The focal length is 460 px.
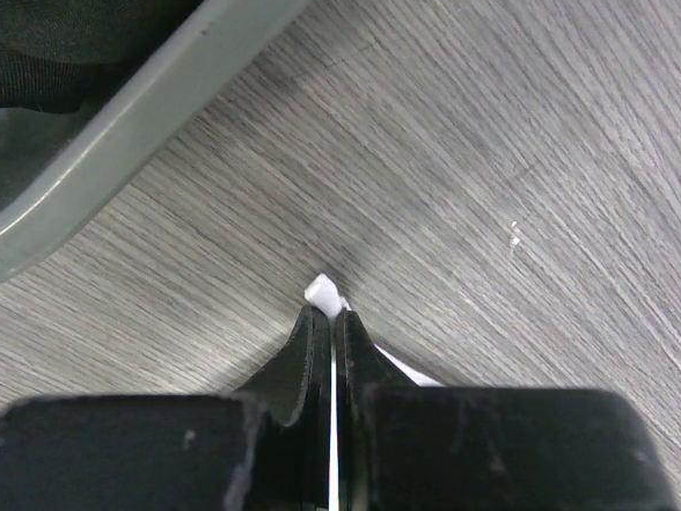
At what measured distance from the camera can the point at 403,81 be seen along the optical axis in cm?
12.5

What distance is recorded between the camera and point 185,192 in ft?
0.424

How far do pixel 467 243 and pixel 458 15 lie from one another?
0.067 meters

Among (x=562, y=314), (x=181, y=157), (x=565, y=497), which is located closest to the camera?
(x=565, y=497)

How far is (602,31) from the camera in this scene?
0.414 ft

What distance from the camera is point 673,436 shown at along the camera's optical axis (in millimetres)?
207

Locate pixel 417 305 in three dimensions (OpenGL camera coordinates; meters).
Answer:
(0.027, -0.017, -0.157)

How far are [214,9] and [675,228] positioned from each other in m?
0.168

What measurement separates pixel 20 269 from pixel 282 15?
0.054 meters

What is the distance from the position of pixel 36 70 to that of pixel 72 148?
29 millimetres

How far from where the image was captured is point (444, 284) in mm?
154

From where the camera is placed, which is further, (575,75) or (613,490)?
(575,75)

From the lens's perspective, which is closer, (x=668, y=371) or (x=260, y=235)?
(x=260, y=235)

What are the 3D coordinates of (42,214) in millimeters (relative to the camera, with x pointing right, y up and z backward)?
(-43, 6, -65)

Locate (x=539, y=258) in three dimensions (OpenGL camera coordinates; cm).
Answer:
(6.8, -0.1, -15.5)

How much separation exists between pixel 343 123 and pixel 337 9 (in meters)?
0.028

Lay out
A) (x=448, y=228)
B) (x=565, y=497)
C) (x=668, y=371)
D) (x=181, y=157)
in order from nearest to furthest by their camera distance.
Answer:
(x=565, y=497), (x=181, y=157), (x=448, y=228), (x=668, y=371)

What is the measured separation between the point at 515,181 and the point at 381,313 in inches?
2.40

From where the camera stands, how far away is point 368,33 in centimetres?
11.8

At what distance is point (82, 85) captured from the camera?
0.292 ft

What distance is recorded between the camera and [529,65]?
127mm

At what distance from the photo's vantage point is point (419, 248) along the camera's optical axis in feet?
0.484

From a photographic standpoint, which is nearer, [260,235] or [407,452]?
[407,452]
